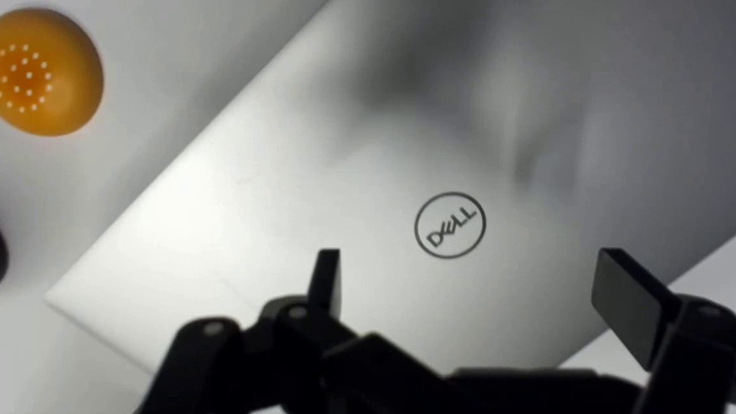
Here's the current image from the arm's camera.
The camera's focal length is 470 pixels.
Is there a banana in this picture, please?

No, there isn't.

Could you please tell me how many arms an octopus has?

Eight arms

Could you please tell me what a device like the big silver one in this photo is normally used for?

Computing, such as work or browsing

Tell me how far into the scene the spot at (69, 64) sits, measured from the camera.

approximately 25.9 centimeters

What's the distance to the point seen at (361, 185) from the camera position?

approximately 25.8 centimeters

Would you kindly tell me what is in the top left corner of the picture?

It is a rounded orange object with a pattern of small white dots.

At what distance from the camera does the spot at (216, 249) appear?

approximately 26.9 centimeters

